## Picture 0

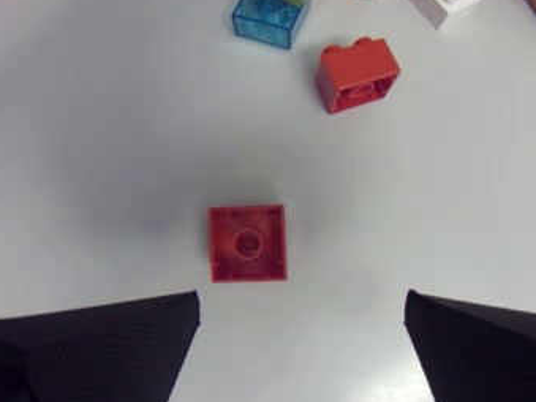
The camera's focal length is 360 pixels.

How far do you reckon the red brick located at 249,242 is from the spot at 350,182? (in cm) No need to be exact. Roughly 6 cm.
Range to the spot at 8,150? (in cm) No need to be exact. Roughly 19 cm.
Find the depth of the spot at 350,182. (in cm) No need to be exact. Roughly 17 cm.
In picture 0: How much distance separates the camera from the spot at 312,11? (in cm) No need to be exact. Roughly 18 cm.
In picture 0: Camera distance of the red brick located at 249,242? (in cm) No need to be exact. Roughly 16 cm.
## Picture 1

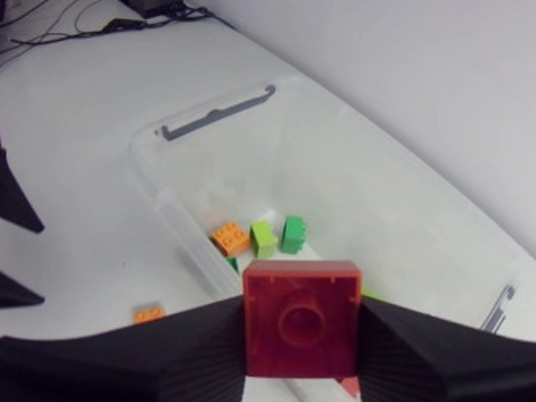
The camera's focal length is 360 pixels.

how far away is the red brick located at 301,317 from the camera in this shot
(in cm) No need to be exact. Roughly 9 cm.
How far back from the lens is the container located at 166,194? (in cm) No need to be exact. Roughly 23 cm.
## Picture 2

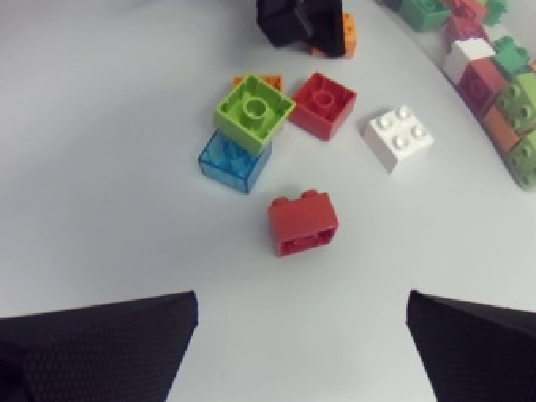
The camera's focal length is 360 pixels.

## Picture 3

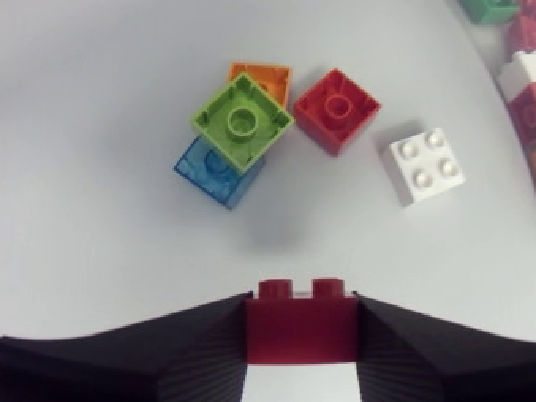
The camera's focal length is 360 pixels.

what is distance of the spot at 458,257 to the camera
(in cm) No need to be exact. Roughly 17 cm.
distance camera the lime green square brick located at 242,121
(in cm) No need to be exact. Roughly 16 cm.
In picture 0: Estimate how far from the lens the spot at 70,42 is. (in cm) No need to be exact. Roughly 19 cm.
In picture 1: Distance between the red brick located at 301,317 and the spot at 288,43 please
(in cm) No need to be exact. Roughly 69 cm.
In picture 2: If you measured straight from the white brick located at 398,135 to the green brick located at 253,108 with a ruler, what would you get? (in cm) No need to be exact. Roughly 9 cm.
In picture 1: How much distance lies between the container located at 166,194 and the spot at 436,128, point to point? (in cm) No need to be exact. Roughly 45 cm.
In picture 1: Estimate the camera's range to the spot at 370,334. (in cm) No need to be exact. Roughly 8 cm.
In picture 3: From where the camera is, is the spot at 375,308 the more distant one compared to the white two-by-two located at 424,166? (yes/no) No.
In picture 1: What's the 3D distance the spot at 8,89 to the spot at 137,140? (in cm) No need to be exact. Roughly 59 cm.
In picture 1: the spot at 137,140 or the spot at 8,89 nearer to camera The spot at 137,140.
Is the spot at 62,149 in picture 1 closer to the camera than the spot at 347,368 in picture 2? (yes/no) No.
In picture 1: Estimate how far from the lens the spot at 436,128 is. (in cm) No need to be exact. Roughly 52 cm.
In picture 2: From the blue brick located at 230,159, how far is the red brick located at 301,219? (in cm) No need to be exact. Roughly 6 cm.
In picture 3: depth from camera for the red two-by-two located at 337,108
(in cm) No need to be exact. Roughly 18 cm.
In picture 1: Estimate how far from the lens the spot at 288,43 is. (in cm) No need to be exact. Roughly 69 cm.
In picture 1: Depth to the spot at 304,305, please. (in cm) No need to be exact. Roughly 9 cm.
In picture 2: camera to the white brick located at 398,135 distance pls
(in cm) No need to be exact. Roughly 21 cm.
